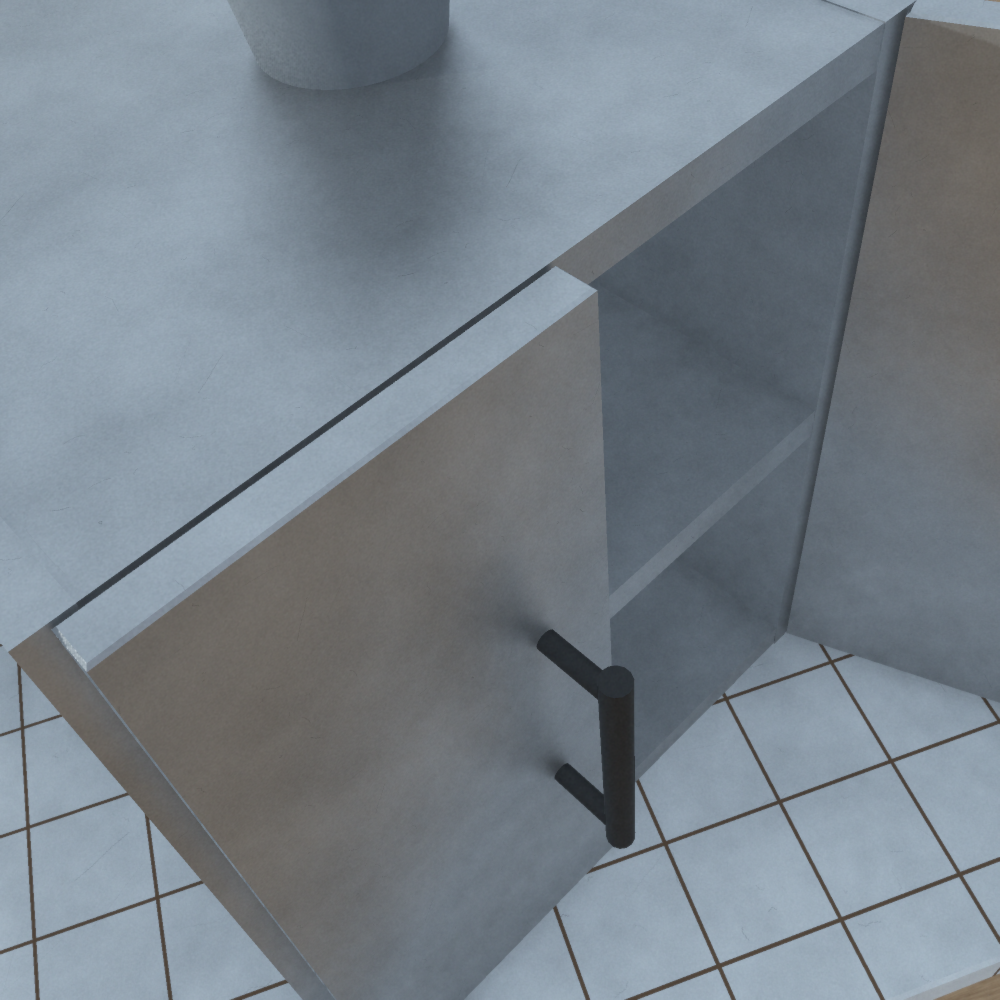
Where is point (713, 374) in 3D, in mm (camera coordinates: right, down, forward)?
(90, -53, 472)

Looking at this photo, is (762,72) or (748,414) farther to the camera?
(748,414)

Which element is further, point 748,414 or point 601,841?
point 601,841

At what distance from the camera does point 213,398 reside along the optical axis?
0.256m

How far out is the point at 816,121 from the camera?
0.366 meters

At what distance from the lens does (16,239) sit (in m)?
0.301

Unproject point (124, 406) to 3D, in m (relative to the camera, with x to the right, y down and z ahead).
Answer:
(-0.086, -0.021, 0.257)

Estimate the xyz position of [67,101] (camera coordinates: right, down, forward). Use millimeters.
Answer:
(-132, -122, 342)

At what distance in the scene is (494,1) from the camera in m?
0.355

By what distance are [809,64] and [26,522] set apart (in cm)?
24.0

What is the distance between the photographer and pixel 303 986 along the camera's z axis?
40.1cm

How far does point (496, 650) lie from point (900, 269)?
0.199 m

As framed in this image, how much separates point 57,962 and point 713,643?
35.2 centimetres

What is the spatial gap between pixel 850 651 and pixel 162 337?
42.3cm

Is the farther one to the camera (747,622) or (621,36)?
(747,622)

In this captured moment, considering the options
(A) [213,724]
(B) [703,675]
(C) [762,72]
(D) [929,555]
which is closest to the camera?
(A) [213,724]

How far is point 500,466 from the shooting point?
0.279 m

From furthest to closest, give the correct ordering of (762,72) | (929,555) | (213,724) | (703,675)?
(703,675)
(929,555)
(762,72)
(213,724)

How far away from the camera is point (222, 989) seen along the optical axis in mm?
511

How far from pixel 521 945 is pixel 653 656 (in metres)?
0.156

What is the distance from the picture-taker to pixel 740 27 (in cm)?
33.2

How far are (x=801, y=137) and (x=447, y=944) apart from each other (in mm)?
326

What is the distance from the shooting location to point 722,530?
564 mm
